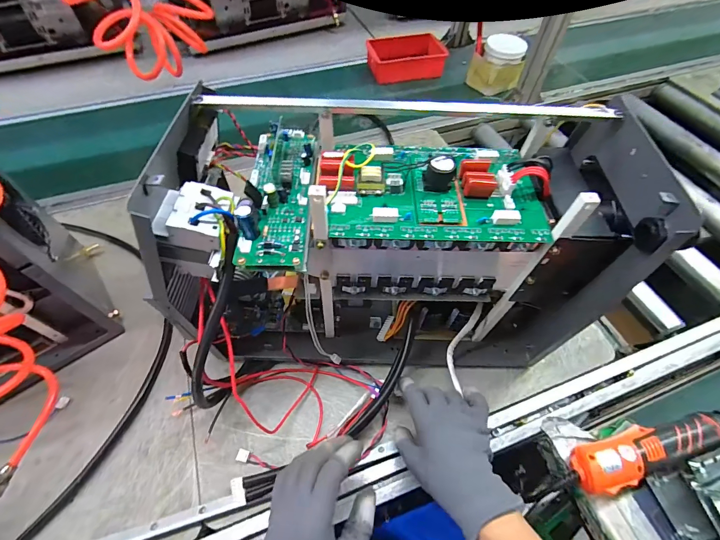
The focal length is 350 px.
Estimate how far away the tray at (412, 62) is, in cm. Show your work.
Opposite edges: (367, 62), (449, 53)
True size ≈ 22.5 cm
Apparent size = √((449 − 367)² + (62 − 53)²) = 82 px
Depth = focal length × true size ÷ apparent size = 350 × 22.5 ÷ 82 = 96.0 cm
